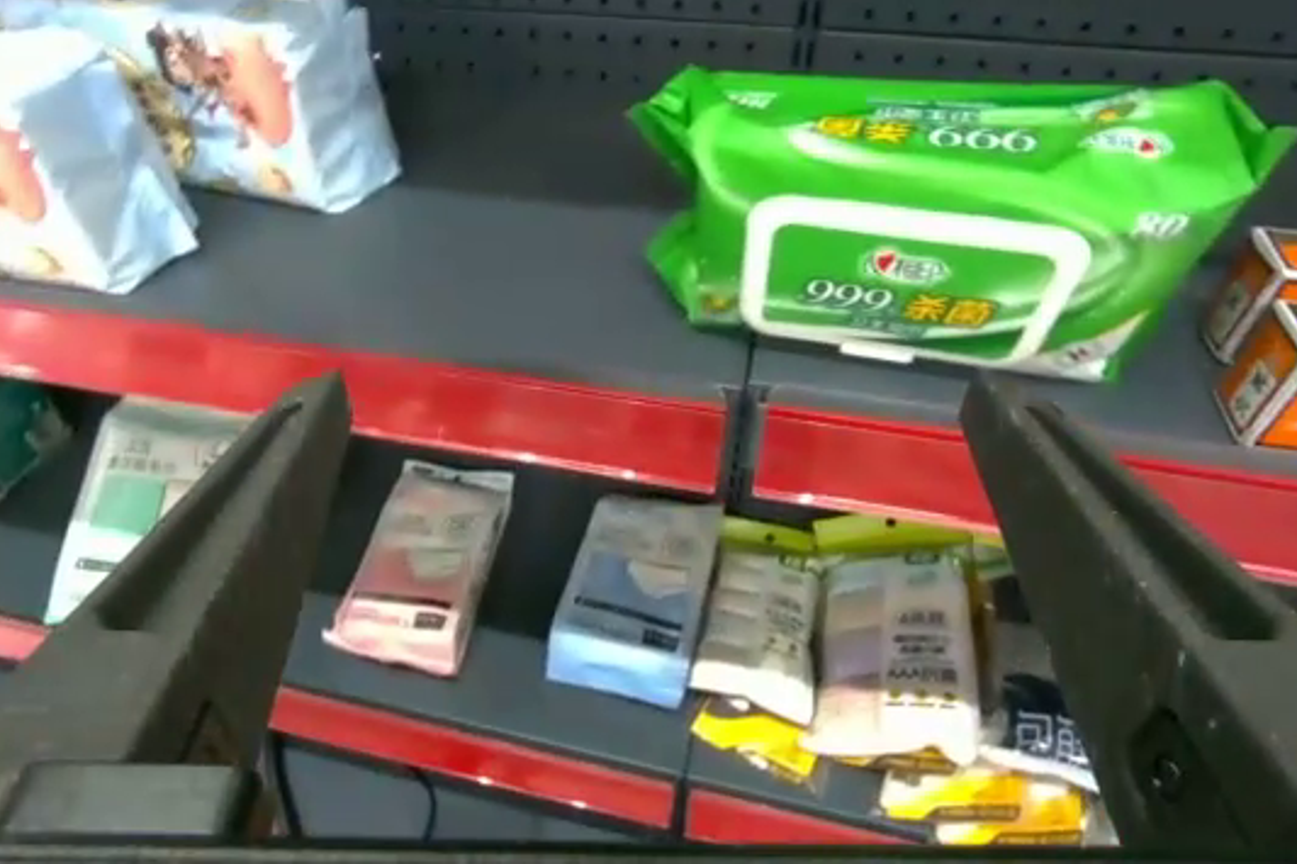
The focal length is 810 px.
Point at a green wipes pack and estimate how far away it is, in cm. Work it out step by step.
Position in the image: (959, 208)
Edges: (672, 219), (1222, 232)
Apparent size = √((1222 − 672)² + (232 − 219)²) = 550 px
Physical size ≈ 20.3 cm
Distance = focal length × physical size ÷ apparent size = 810 × 20.3 ÷ 550 = 29.9 cm
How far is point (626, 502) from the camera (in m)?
0.76
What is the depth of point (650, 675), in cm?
65.5
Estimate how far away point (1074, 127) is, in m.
0.28
